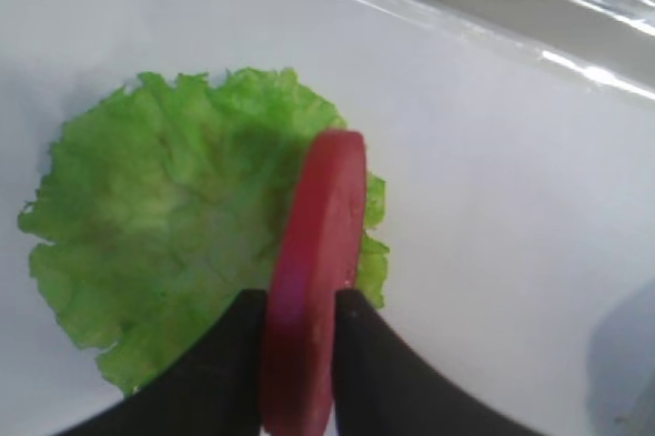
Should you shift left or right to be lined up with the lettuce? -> left
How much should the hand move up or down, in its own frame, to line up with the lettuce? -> up 0.3 centimetres
